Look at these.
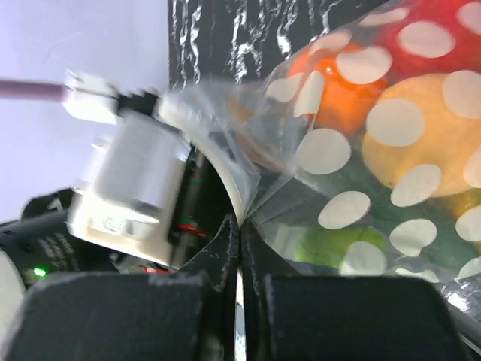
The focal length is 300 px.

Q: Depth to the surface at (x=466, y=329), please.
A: Seen from the camera, the surface at (x=466, y=329) lies at a depth of 29.6 centimetres.
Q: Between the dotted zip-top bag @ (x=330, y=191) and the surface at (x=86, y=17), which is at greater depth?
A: For the dotted zip-top bag @ (x=330, y=191) versus the surface at (x=86, y=17), the deeper object is the surface at (x=86, y=17).
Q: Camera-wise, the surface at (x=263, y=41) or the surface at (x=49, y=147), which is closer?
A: Between the surface at (x=263, y=41) and the surface at (x=49, y=147), the one more in the foreground is the surface at (x=263, y=41).
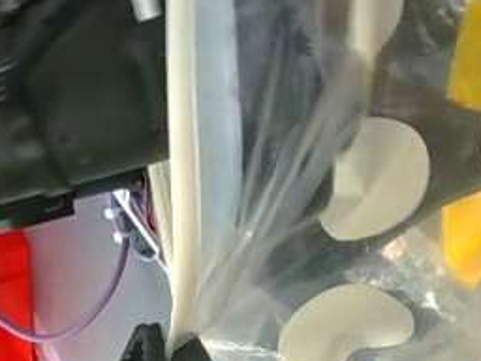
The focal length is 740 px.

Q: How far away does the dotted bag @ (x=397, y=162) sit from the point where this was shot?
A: Relative to the camera, the dotted bag @ (x=397, y=162) sits at a depth of 19.5 centimetres.
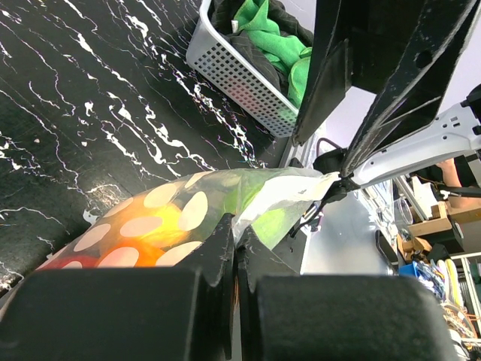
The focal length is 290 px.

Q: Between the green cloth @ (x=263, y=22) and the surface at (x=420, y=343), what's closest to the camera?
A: The nearer to the camera, of the green cloth @ (x=263, y=22) and the surface at (x=420, y=343), is the surface at (x=420, y=343).
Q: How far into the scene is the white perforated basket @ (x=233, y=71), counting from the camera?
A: The depth of the white perforated basket @ (x=233, y=71) is 52.0 centimetres.
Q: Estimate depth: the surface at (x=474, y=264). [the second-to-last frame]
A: Relative to the camera, the surface at (x=474, y=264) sits at a depth of 20.0 centimetres.
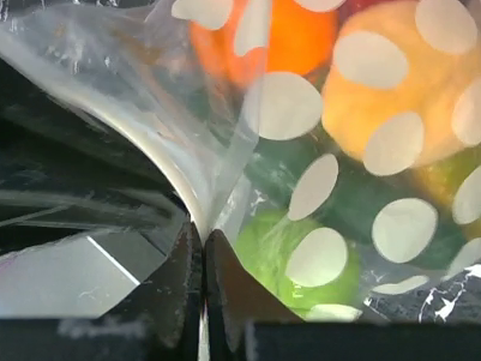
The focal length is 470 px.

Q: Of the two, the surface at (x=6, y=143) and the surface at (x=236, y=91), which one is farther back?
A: Out of the surface at (x=6, y=143) and the surface at (x=236, y=91), the one further from the camera is the surface at (x=236, y=91).
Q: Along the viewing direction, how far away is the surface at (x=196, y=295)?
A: The camera is separated from the surface at (x=196, y=295) by 9.5 centimetres.
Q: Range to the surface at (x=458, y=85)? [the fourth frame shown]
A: Looking through the camera, the surface at (x=458, y=85) is about 21.0 centimetres away.
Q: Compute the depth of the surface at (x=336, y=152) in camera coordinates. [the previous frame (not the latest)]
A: The surface at (x=336, y=152) has a depth from the camera of 55.4 centimetres.
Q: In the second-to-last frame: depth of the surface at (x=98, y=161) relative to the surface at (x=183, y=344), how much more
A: Depth-wise, the surface at (x=98, y=161) exceeds the surface at (x=183, y=344) by 32.8 centimetres.
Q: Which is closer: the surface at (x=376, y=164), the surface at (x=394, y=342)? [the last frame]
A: The nearer to the camera, of the surface at (x=376, y=164) and the surface at (x=394, y=342), is the surface at (x=394, y=342).
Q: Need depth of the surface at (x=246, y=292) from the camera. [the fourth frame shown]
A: Along the camera's viewing axis, the surface at (x=246, y=292) is 9.3 centimetres out.
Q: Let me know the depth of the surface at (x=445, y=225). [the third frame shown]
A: From the lens, the surface at (x=445, y=225) is about 386.2 centimetres away.
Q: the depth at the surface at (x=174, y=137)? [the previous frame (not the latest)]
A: The depth at the surface at (x=174, y=137) is 46.1 centimetres.
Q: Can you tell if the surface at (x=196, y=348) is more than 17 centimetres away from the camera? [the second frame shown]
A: Nope.
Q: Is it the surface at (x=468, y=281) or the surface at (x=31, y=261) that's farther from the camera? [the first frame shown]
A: Of the surface at (x=468, y=281) and the surface at (x=31, y=261), the one farther from the camera is the surface at (x=468, y=281).
